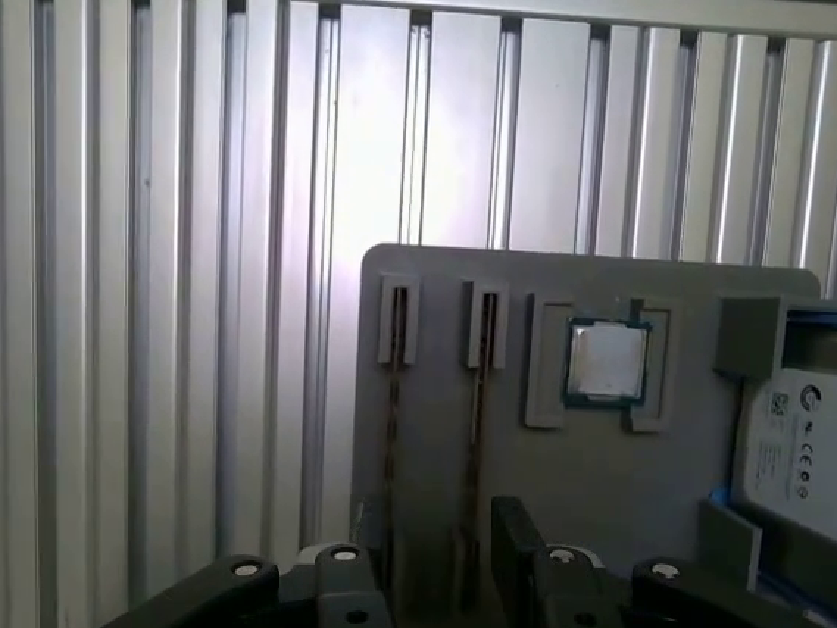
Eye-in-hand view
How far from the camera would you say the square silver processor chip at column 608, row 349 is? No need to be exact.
24 cm
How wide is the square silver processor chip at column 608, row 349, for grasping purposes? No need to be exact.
3 cm
